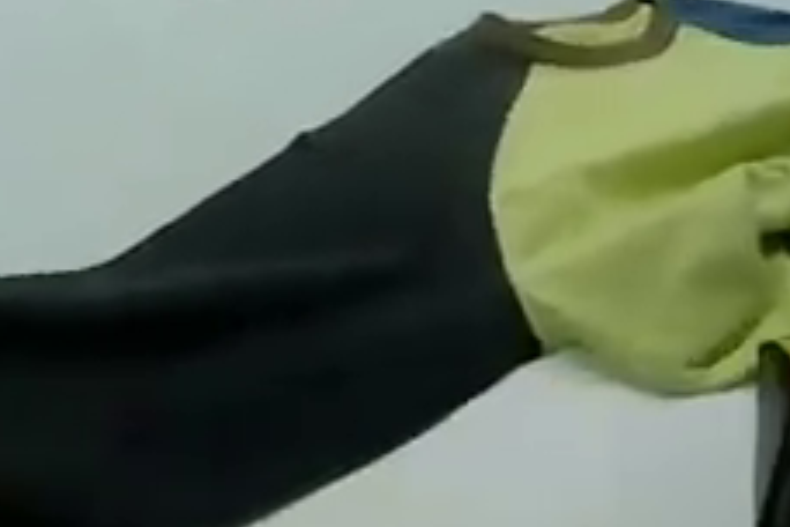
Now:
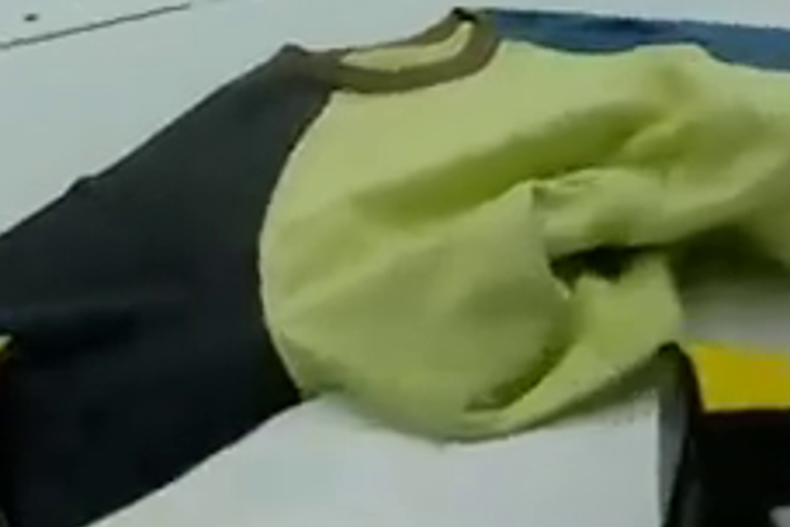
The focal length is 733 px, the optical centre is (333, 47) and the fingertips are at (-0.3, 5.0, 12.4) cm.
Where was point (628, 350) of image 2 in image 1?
out of view
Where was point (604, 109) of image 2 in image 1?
out of view
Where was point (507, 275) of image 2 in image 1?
[726, 249]
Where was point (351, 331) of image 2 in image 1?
[592, 292]
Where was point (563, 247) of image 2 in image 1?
[768, 227]
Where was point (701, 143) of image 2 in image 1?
out of view
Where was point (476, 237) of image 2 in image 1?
[701, 212]
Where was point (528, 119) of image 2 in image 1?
[736, 106]
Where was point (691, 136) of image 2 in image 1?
out of view
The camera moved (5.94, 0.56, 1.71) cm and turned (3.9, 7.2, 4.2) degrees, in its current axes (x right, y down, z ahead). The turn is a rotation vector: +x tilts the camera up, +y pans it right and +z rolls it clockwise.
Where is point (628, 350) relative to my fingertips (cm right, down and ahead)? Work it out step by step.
Match in image 1: out of view, so can't triangulate
Depth by eye ~ 19.7 cm
Right of the camera ~ 9.0 cm
Down from the camera ~ 9.2 cm
From the fingertips = (right, down, depth) - fingertips = (9.0, 9.2, 19.7) - (-0.3, 5.0, 12.4) = (9.3, 4.2, 7.3) cm
Would the fingertips close on that exact spot? no
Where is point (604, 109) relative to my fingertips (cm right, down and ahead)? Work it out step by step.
Match in image 1: out of view, so can't triangulate
Depth by eye ~ 26.1 cm
Right of the camera ~ 10.2 cm
Down from the camera ~ 2.3 cm
From the fingertips = (right, down, depth) - fingertips = (10.2, 2.3, 26.1) - (-0.3, 5.0, 12.4) = (10.5, -2.7, 13.7) cm
Would the fingertips close on that exact spot? no
